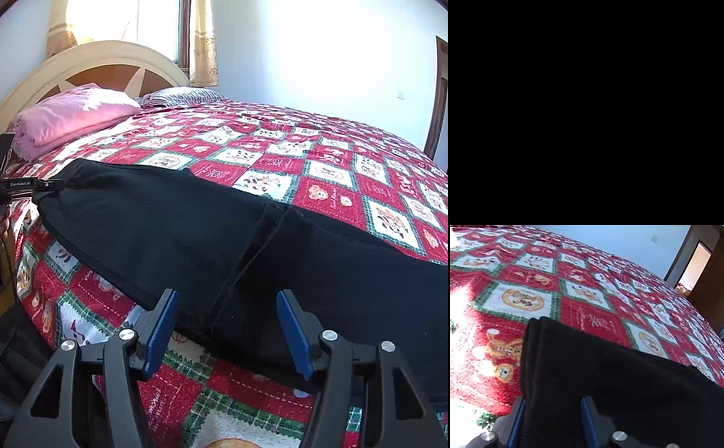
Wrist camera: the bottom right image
The camera depth at the pants at 619,391 is 14.1 centimeters.
With the point at 532,274 set to zero depth, the point at 699,367 sits at 5.0 centimeters.
Along the camera's viewing axis, the point at 676,336 is 41.5 centimeters out.
In camera coordinates, the point at 543,292 has a depth of 24.6 centimeters.
The z-distance from the camera to the point at 593,382 is 13.2 centimeters.
The camera's distance to the point at 642,355 comes out to 19.9 centimeters.
